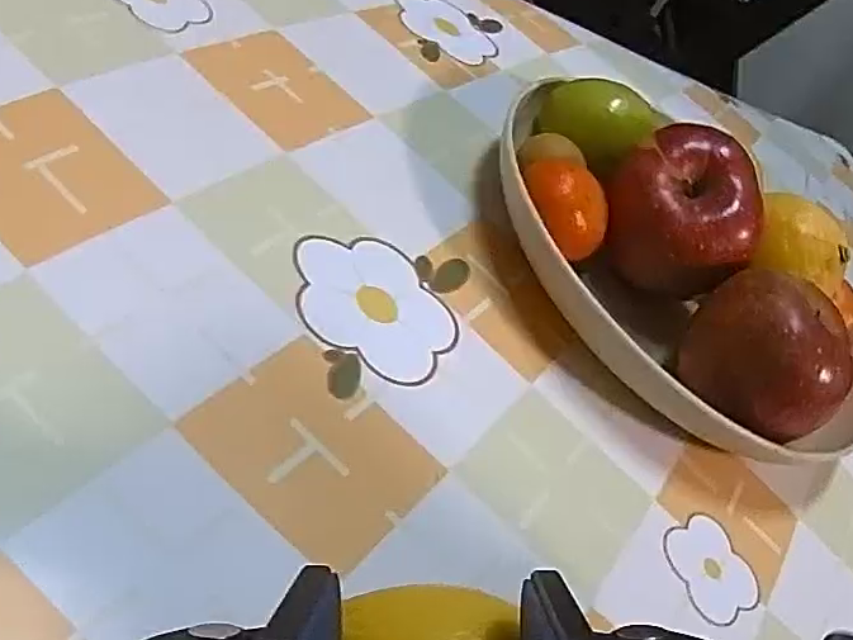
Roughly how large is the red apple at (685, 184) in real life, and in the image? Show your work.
Actual span ~ 6.4 cm
Opposite edges: (683, 296), (687, 123)
Span in the image = sqrt((687 - 683)**2 + (296 - 123)**2) = 173 px
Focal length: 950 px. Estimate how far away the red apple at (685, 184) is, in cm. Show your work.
Depth = focal length * actual span / span in the image = 950 * 6.4 / 173 = 35.1 cm
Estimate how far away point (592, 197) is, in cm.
32.8
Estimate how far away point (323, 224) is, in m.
0.29
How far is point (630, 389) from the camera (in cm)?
33.0
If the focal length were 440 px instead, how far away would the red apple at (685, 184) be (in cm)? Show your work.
Depth = focal length * actual span / span in the image = 440 * 6.4 / 173 = 16.3 cm
